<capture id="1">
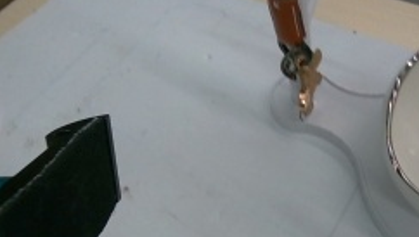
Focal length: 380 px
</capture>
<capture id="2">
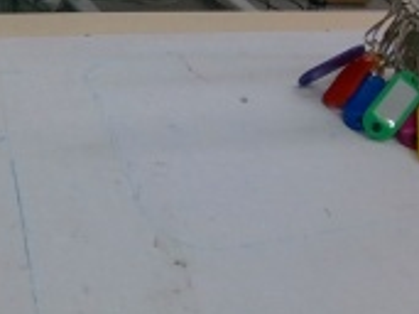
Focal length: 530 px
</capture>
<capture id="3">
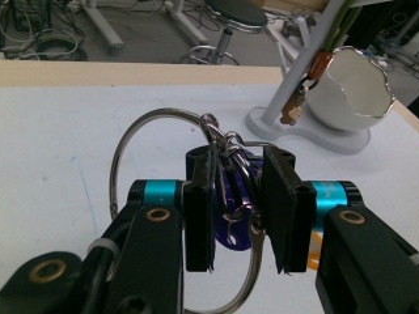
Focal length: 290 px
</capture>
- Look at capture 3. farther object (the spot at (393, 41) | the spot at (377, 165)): the spot at (393, 41)
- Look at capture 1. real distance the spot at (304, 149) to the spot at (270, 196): 5 cm
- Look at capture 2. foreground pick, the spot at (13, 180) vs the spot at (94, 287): the spot at (94, 287)
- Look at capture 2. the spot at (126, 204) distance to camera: 25 cm
